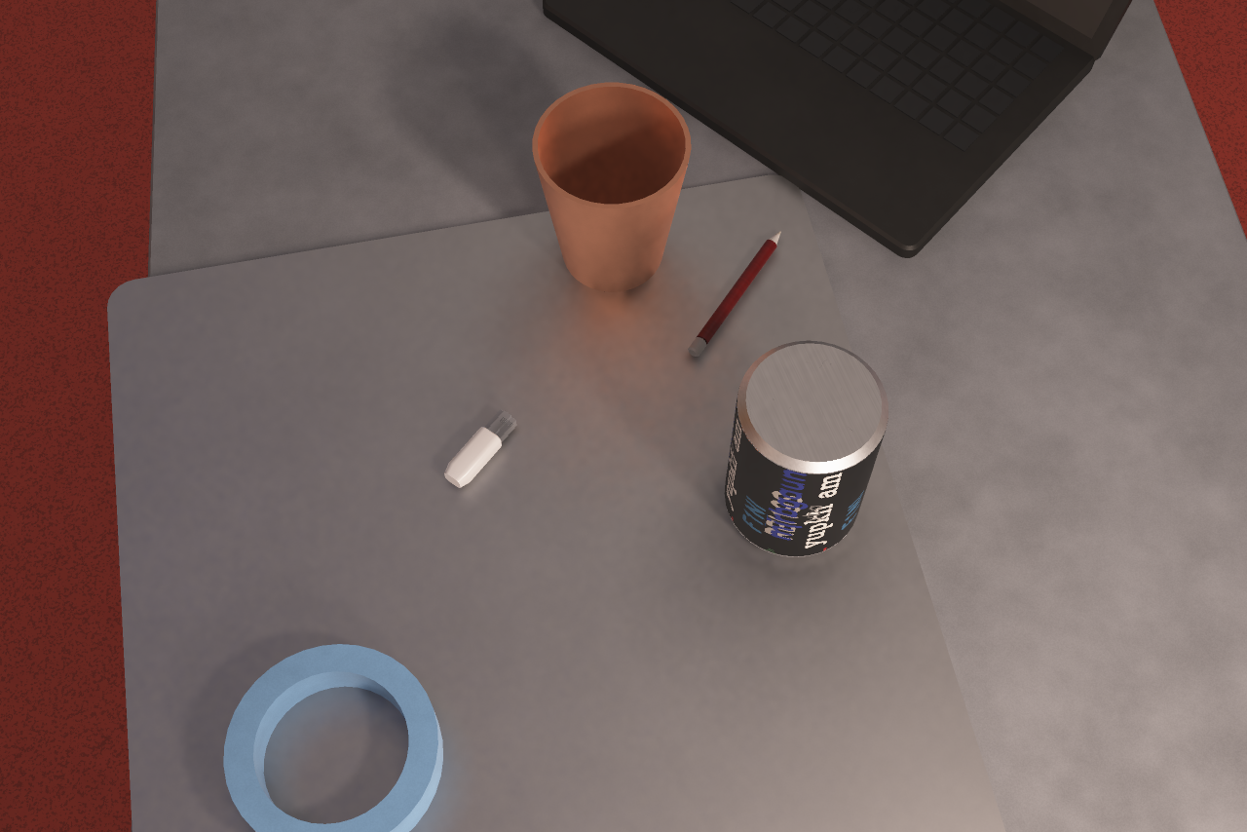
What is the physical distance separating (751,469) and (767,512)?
0.04 metres

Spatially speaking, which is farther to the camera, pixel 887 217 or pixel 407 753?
pixel 887 217

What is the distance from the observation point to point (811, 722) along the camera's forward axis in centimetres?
76.7

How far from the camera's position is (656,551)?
81.2 centimetres

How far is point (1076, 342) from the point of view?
0.88 metres

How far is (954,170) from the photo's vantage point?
92.2 centimetres

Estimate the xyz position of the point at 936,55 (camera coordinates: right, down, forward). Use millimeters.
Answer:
(201, -232, 965)

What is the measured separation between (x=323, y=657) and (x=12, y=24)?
62.05 inches

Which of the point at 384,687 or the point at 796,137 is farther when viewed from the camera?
the point at 796,137

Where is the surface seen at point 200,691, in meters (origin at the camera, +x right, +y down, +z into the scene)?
(-0.218, 0.142, 0.775)

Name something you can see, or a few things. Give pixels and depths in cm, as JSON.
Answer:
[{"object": "can", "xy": [803, 446], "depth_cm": 71.9}, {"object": "cup", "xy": [612, 167], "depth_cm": 88.6}]

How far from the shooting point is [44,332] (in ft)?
5.89

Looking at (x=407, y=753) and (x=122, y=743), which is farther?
(x=122, y=743)

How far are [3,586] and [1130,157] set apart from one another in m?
1.27

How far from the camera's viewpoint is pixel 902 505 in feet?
2.72

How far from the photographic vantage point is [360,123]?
95.4cm

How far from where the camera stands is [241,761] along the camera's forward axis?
0.73 metres

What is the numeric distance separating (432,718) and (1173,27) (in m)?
1.67
